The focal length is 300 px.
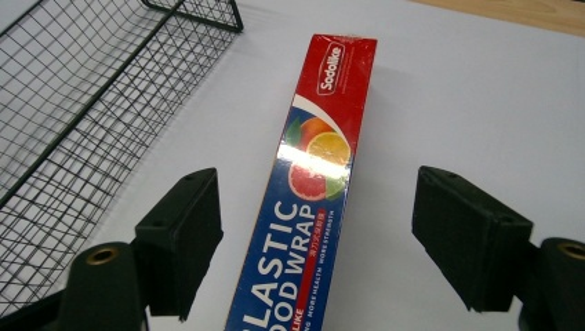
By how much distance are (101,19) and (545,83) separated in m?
0.485

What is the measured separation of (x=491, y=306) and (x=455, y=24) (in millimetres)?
311

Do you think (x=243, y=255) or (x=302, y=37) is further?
(x=302, y=37)

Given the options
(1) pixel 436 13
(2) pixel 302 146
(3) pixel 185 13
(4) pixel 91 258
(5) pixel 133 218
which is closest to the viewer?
(4) pixel 91 258

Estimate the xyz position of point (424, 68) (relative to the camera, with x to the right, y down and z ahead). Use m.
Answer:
(0.126, -0.093, 0.281)

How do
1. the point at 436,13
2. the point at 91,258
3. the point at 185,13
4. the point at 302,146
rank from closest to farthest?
1. the point at 91,258
2. the point at 302,146
3. the point at 436,13
4. the point at 185,13

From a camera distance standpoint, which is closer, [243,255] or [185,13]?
[243,255]

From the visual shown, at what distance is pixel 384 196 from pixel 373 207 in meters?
0.013

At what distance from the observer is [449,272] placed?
81mm

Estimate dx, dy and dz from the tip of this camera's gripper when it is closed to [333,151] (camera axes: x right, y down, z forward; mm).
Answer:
(18, -18, 84)

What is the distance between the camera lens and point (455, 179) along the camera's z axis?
86mm

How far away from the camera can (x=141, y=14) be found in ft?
1.194

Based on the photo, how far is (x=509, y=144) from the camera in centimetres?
24.2

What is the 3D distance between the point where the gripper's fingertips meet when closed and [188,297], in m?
0.057

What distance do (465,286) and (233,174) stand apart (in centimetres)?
20.9

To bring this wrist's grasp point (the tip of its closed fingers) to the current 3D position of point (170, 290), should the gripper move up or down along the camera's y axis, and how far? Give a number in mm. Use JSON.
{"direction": "down", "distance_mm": 20}

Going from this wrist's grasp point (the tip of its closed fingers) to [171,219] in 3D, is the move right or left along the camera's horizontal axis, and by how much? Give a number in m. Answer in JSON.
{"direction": "left", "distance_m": 0.036}

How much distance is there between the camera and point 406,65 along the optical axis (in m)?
0.285

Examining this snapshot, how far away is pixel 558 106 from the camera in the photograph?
0.251 m

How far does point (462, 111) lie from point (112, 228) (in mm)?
317

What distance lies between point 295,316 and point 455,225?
11.0 cm

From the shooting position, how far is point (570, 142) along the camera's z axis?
23.7 centimetres

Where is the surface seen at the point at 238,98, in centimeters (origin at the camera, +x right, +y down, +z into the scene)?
(-5.2, -6.6, 29.3)

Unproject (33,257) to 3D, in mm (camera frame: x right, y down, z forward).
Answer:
(-213, 75, 246)

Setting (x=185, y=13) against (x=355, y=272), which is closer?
(x=355, y=272)

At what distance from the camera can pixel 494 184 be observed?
9.09 inches

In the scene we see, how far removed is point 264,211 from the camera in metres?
0.184
